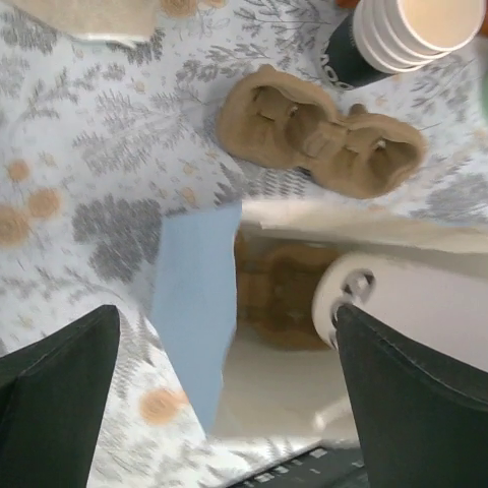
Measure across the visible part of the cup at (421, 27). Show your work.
Physical span ≈ 7.8 cm
Edges: (389, 27), (480, 27)
Span in pixels = 480 - 389 = 91 px
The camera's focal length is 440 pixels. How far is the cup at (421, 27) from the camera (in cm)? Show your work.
Distance = focal length * physical span / span in pixels = 440 * 7.8 / 91 = 37.7 cm
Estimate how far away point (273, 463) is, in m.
0.506
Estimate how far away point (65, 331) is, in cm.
11.0
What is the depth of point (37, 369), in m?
0.086
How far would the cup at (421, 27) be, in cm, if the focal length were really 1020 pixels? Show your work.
Distance = focal length * physical span / span in pixels = 1020 * 7.8 / 91 = 87.4 cm
